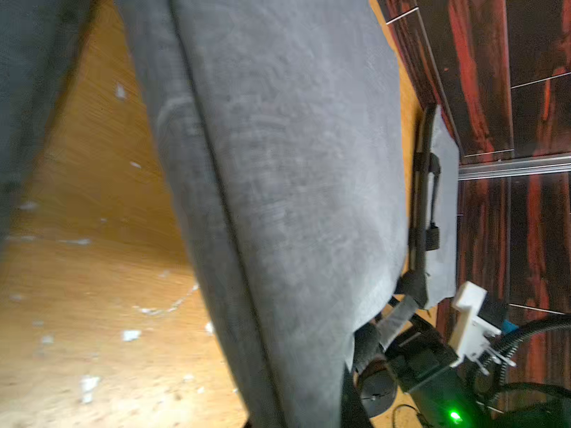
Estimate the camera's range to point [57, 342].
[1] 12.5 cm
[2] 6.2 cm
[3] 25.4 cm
1
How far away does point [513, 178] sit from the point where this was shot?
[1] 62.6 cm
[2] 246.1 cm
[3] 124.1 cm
1
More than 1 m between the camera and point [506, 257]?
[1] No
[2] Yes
1
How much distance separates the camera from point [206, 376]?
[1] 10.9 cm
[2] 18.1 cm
2
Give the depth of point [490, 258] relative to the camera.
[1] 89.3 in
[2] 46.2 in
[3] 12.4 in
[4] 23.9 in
4
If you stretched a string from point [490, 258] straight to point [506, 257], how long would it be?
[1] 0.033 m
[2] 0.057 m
1
